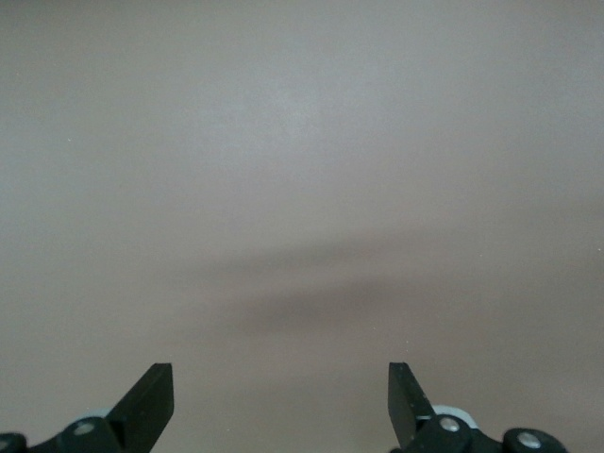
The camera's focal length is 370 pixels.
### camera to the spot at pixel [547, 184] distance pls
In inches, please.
In camera coordinates, the spot at pixel [547, 184] has a depth of 22.2 inches.

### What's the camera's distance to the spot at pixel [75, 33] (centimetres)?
The spot at pixel [75, 33] appears at a camera distance of 52.3 centimetres.

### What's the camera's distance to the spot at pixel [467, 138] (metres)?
The camera is separated from the spot at pixel [467, 138] by 0.551 metres.

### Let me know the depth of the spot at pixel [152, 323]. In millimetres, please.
Relative to the camera, the spot at pixel [152, 323] sits at a depth of 595 millimetres.

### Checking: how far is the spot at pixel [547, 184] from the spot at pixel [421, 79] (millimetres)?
Between the spot at pixel [547, 184] and the spot at pixel [421, 79], the distance is 256 millimetres.

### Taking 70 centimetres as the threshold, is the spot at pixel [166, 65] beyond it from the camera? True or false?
False.

